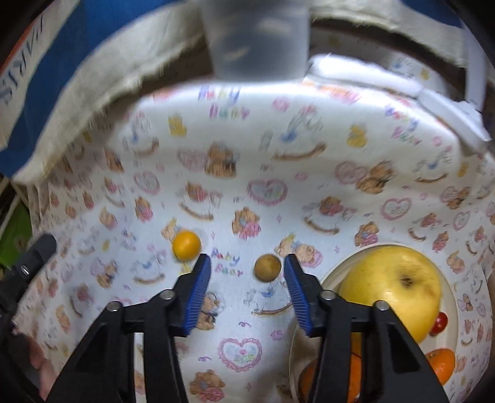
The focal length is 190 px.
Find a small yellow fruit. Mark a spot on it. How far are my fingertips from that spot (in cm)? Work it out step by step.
Where the fingertips would meet: at (249, 261), depth ≈ 12.9 cm
Small yellow fruit: at (186, 244), depth ≈ 17.6 cm
Ahead = object depth - fingertip depth = 17.6 - 12.9 = 4.7 cm
Right of the fingertips ≈ -6.1 cm
Down from the fingertips ≈ -0.3 cm
Straight-line distance = sqrt(ahead^2 + right^2 + down^2) = sqrt(4.7^2 + (-6.1)^2 + (-0.3)^2) = 7.7 cm
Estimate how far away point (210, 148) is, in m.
0.142
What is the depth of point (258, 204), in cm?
18.4
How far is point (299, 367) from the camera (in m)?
0.100
